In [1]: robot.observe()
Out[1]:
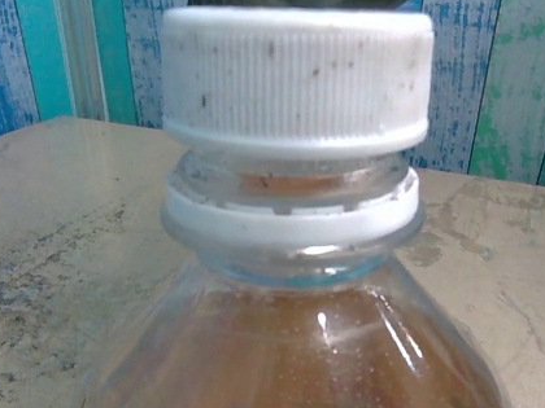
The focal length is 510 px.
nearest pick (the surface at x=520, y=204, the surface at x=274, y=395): the surface at x=274, y=395
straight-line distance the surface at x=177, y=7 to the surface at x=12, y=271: 46 centimeters
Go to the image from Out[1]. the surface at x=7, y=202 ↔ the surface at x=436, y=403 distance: 48 centimeters
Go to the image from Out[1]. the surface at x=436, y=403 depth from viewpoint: 7 centimeters
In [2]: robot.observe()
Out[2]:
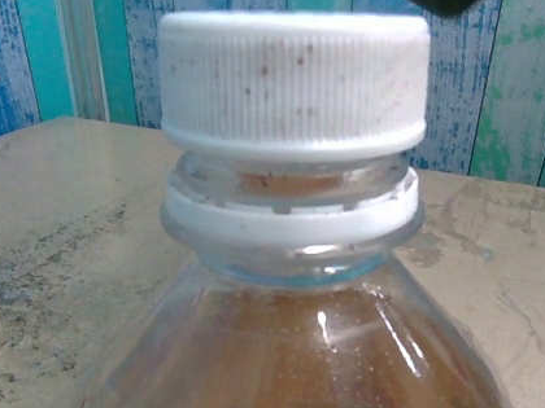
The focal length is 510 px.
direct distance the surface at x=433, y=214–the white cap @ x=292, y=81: 44 centimeters
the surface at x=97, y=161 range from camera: 58 centimeters
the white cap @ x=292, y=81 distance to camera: 4 centimeters
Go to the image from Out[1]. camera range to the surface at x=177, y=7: 70 centimeters
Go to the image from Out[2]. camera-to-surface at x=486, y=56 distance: 57 centimeters
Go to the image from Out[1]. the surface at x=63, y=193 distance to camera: 49 centimeters
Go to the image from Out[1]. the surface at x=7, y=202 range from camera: 47 centimeters
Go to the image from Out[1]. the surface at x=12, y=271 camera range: 36 centimeters
